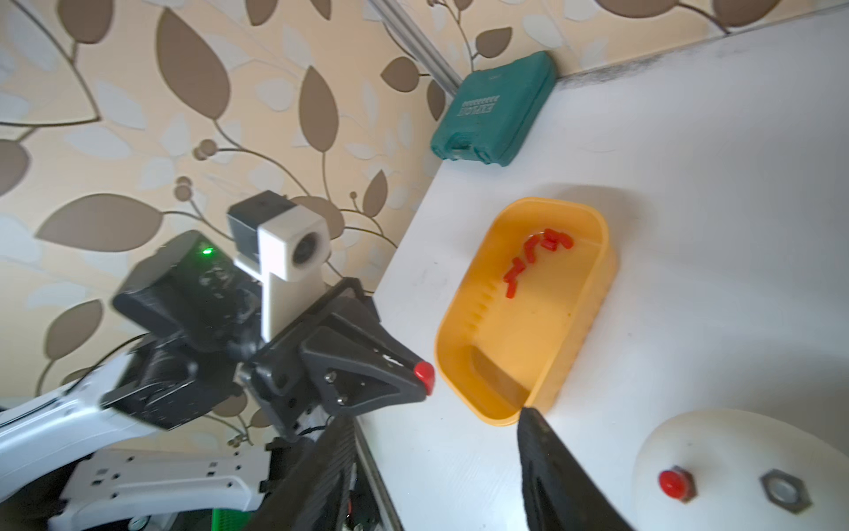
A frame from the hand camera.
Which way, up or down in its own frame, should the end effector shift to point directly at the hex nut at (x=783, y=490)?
Down.
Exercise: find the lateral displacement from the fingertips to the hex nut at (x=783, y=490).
16.2cm to the right.
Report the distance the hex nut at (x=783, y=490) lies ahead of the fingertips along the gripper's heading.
About 1.7cm.
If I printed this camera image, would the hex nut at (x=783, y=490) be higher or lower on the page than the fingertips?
Lower.
